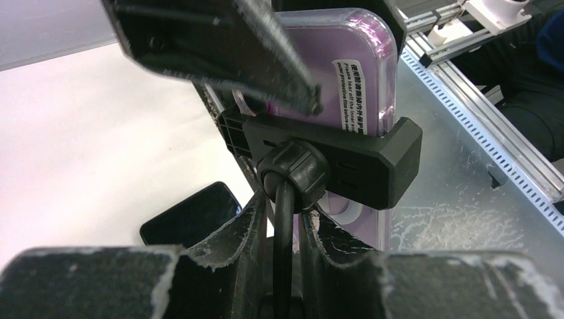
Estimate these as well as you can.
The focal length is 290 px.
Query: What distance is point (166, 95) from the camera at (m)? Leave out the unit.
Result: 0.558
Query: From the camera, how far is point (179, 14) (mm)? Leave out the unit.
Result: 94
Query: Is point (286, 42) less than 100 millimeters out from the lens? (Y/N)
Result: Y
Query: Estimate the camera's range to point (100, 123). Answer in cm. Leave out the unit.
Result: 51.1
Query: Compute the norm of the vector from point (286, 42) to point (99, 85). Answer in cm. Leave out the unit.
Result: 59.5
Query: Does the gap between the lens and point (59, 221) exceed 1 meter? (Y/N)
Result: N
